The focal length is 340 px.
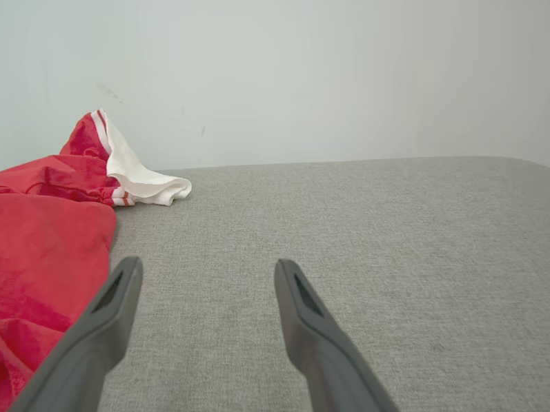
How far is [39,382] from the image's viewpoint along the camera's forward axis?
56 mm

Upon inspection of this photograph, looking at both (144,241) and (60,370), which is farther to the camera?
(144,241)

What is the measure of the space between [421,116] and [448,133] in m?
0.06

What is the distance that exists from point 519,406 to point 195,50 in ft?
1.80

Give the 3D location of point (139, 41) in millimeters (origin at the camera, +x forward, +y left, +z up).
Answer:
(515, 213, 262)

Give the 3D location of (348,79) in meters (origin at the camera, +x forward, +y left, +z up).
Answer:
(0.578, -0.113, 0.201)

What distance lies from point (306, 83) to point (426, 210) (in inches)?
13.37

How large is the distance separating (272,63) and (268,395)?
504 millimetres

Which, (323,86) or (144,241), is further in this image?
(323,86)

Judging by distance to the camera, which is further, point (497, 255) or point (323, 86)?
point (323, 86)

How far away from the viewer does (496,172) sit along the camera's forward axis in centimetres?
40.9

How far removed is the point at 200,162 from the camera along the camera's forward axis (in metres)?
0.62

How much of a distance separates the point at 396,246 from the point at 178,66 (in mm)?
448

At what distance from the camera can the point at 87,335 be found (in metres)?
0.07

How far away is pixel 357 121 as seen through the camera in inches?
24.13

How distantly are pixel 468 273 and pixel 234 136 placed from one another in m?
0.44

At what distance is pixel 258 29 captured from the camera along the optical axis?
0.53 metres

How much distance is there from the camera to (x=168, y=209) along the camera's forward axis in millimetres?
300

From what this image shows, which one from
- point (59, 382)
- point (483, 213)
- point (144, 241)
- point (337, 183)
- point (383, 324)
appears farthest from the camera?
point (337, 183)

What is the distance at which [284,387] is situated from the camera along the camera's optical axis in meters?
0.17

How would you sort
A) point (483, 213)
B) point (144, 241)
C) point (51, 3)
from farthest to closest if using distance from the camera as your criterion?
point (51, 3)
point (483, 213)
point (144, 241)

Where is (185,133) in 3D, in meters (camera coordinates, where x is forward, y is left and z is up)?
(0.593, 0.159, 0.130)

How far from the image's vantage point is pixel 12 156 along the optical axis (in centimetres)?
57.8
